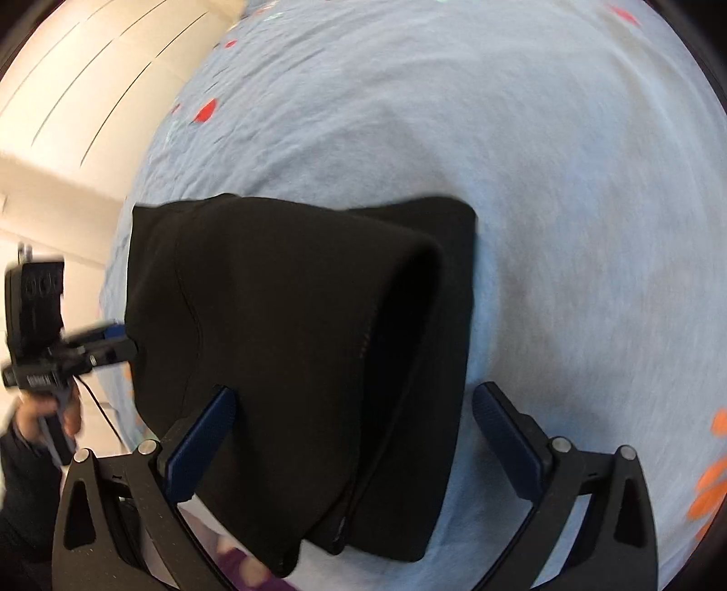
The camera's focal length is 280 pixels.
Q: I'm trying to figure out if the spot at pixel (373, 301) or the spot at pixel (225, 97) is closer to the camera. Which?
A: the spot at pixel (373, 301)
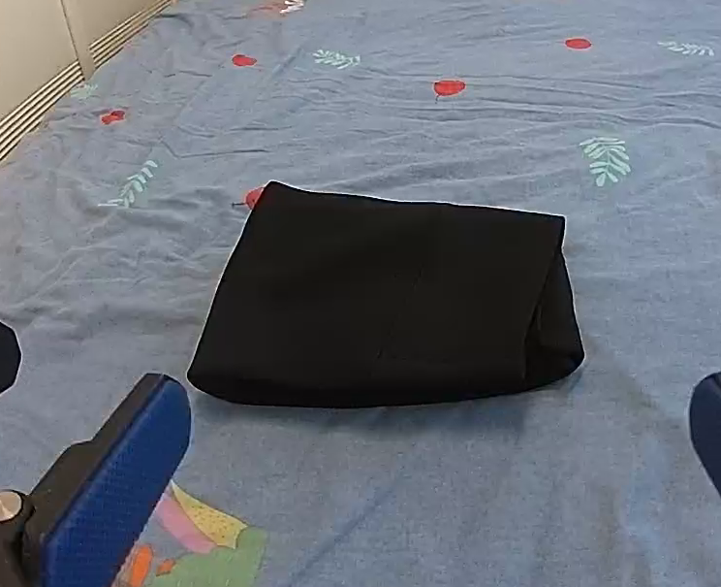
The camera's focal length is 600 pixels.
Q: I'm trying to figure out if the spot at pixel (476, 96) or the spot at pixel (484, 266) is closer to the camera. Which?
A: the spot at pixel (484, 266)
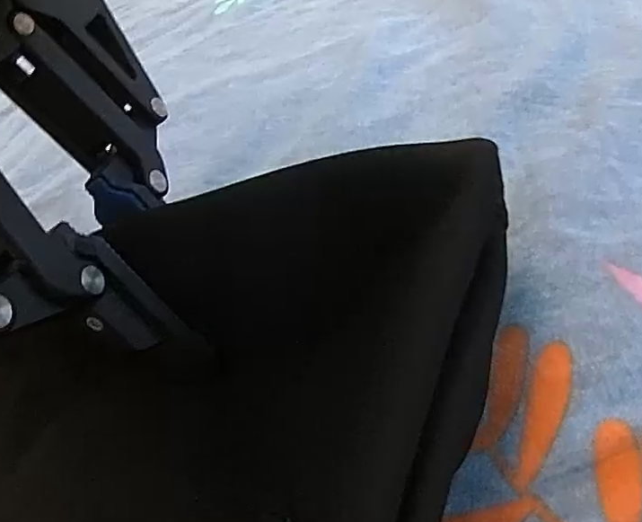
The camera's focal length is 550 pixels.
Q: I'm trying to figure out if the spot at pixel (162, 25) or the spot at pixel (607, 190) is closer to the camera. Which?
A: the spot at pixel (607, 190)
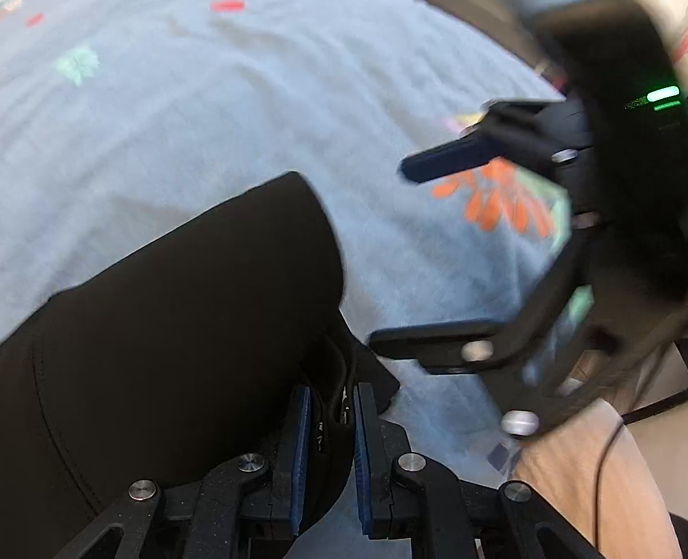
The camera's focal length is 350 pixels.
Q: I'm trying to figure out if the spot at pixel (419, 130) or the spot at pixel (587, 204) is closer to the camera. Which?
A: the spot at pixel (587, 204)
